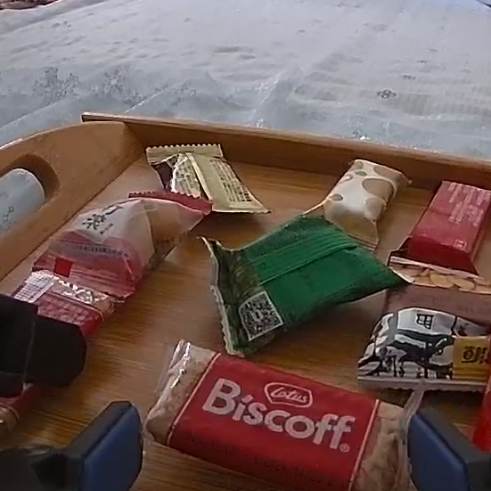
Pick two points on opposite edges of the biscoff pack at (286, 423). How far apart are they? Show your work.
Real size ~ 2.5 cm
Opposite edges: (270, 482), (300, 376)
Size in the image = sqrt((300 - 270)**2 + (482 - 376)**2) = 110 px
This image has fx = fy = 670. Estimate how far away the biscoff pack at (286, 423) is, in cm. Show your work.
Depth = focal length * real size / size in the image = 670 * 2.5 / 110 = 15.2 cm
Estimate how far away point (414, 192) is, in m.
0.31
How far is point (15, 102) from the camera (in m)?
0.40
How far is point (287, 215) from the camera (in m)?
0.29
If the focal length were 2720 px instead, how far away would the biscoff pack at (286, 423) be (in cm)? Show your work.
Depth = focal length * real size / size in the image = 2720 * 2.5 / 110 = 61.8 cm
